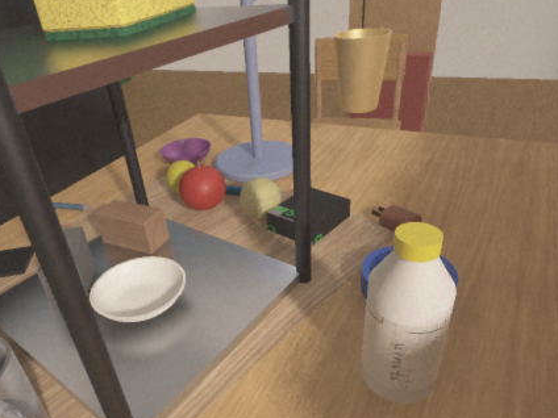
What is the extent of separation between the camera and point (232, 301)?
1.448ft

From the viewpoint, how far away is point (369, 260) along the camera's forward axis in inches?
18.71

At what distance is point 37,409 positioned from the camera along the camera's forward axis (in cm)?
29.8

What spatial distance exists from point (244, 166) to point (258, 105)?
3.92 inches

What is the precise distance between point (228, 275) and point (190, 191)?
0.168m

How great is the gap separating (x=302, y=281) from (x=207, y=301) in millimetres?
108

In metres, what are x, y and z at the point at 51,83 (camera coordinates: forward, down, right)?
(0.199, -0.060, -0.108)

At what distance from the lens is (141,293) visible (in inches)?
17.72

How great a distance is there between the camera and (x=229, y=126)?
0.947m

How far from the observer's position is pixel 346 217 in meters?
0.592

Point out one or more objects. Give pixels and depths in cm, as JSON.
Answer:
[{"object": "cup", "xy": [361, 67], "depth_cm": 65.7}, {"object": "plug", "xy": [395, 217], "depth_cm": 55.0}, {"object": "bowl", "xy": [137, 288], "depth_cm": 45.8}]

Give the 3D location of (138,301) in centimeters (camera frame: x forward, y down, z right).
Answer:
(43.9, 9.8, -14.8)

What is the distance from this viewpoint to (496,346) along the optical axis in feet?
1.316

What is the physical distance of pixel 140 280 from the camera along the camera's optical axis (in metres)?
0.467
